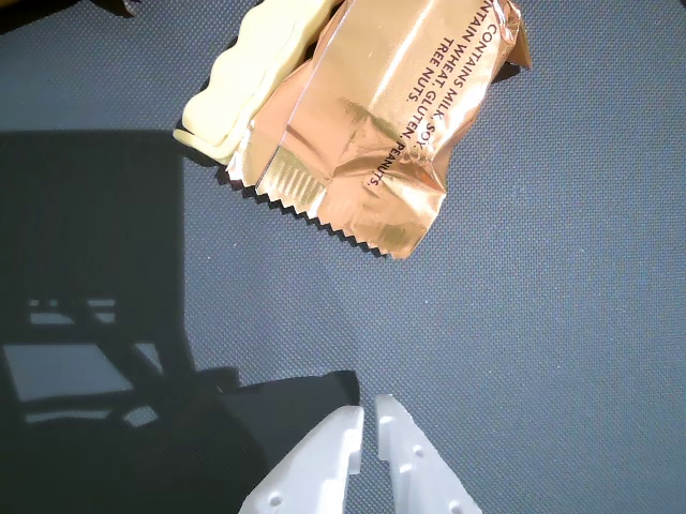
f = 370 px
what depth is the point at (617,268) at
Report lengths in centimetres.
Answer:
About 14.1 centimetres
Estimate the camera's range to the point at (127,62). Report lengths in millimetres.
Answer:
About 128 millimetres
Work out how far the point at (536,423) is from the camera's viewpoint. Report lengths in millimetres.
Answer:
About 142 millimetres
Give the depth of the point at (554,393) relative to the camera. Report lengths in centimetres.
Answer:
About 14.1 centimetres
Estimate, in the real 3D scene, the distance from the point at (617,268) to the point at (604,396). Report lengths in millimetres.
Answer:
About 49 millimetres
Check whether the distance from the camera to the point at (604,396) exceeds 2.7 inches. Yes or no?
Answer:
Yes
